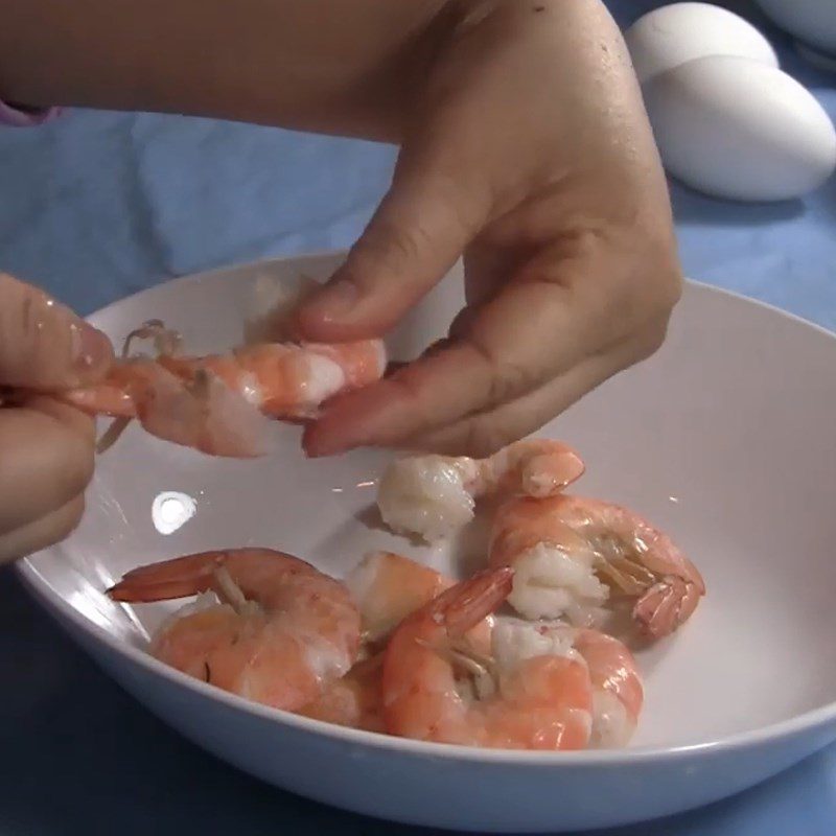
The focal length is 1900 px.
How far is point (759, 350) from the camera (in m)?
0.572
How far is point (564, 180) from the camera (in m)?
0.490
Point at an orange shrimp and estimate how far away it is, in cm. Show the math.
Location: (227, 390)
Endpoints: (57, 396), (380, 374)
Apparent size = √((380 − 57)² + (396 − 374)²) = 324 px
True size ≈ 7.5 cm
Depth = focal length × true size ÷ apparent size = 1900 × 7.5 ÷ 324 = 44.0 cm
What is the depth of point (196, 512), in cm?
54.6
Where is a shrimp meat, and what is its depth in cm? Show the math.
Location: (593, 563)
Endpoints: (492, 534), (701, 595)
Apparent size = √((701 − 492)² + (595 − 534)²) = 218 px
True size ≈ 6.0 cm
Depth = focal length × true size ÷ apparent size = 1900 × 6.0 ÷ 218 = 52.3 cm
